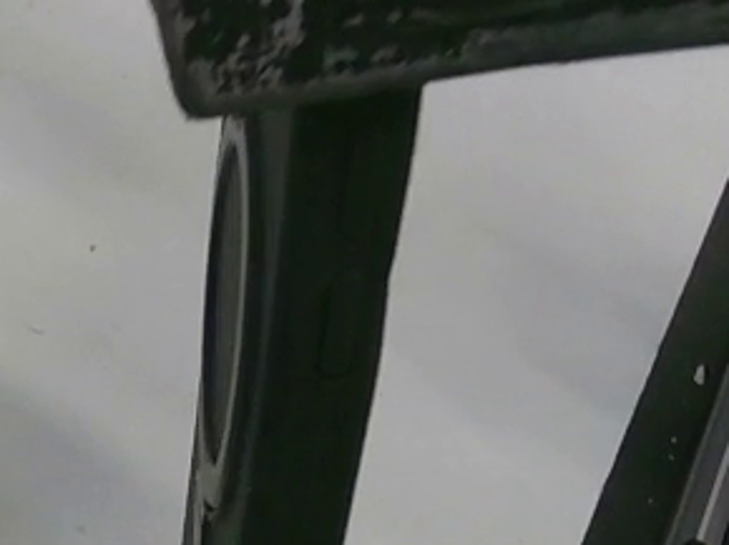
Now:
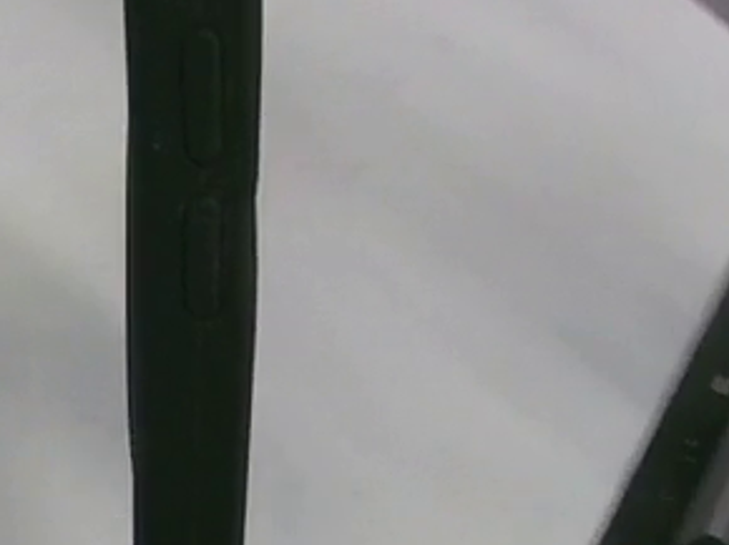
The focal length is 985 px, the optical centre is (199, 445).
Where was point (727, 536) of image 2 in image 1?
[712, 539]
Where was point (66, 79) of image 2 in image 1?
out of view
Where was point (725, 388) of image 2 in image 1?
[702, 377]
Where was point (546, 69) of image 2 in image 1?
hidden
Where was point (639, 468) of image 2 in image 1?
[618, 475]
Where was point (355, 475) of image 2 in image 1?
hidden
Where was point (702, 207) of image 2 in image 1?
[664, 190]
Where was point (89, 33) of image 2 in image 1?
[5, 87]
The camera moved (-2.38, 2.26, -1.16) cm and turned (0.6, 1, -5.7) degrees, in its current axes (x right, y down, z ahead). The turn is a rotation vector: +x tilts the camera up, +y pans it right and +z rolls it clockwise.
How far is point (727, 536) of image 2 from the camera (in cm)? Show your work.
Match in image 1: (712, 539)
Lens distortion: small
Without the rotation = (712, 539) rotated by (-0.6, -1, 5.7) degrees = (679, 598)
Shift in y = 598 − 536 = 62 px
Pixels from centre = 598 − 445 = 153 px
Depth = (focal length × move down − pixels from centre × move ahead) ÷ shift = (985 × 2.26 − 153 × (-1.16)) ÷ 62 = (2226.1 − (-177.48)) ÷ 62 = 2403.58 ÷ 62 = 38.8 cm
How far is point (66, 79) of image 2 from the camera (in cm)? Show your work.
Match in image 1: out of view, so can't triangulate
Depth by eye ≈ 38.0 cm
